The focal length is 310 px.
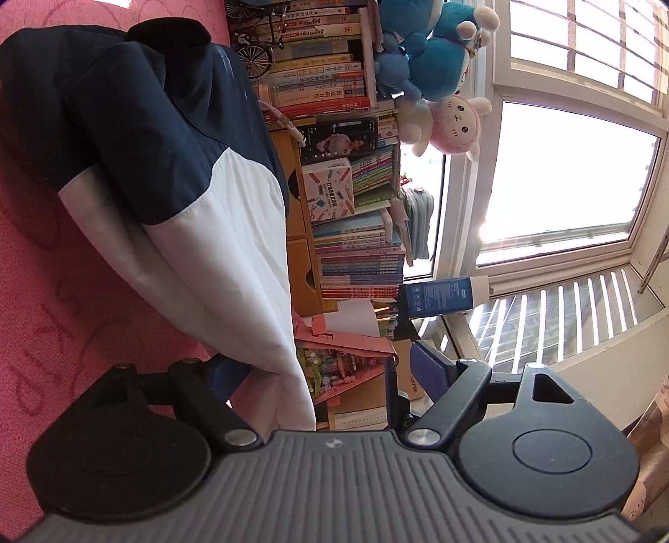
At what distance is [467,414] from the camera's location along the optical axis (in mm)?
68

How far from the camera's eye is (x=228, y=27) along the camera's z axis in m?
0.375

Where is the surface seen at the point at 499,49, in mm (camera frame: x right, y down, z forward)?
(417, -556, 548)

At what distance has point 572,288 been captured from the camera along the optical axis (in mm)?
1085

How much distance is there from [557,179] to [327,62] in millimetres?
899

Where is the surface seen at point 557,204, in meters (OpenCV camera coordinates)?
(0.853, -0.255, 0.946)

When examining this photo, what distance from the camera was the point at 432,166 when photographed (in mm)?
823

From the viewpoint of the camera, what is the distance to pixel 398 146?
0.635 meters

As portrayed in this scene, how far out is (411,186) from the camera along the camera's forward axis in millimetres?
779

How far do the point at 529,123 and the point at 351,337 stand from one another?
31.77 inches

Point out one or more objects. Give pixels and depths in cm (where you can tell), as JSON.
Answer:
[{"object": "pink-and-white plush rabbit", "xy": [452, 122], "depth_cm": 61.6}, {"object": "barred window", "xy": [577, 167]}, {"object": "navy-and-white shirt", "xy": [176, 175], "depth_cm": 8.2}, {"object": "shirt stand stacked books", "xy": [330, 54], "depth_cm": 47.7}]

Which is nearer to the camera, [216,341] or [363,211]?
[216,341]

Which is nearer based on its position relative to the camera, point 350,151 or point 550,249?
point 350,151

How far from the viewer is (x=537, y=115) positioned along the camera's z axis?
69.8cm

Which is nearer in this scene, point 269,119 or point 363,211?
point 269,119

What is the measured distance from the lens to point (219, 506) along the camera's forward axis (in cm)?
3.9

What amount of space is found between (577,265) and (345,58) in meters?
1.323

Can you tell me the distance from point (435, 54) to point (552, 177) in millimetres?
706
